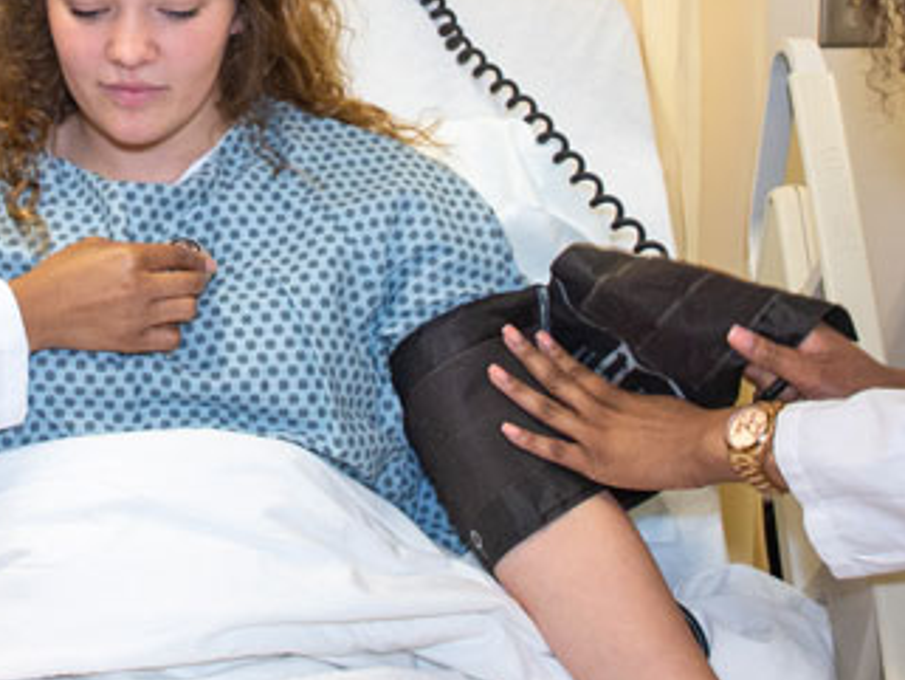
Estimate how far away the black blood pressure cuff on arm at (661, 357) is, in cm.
152.2
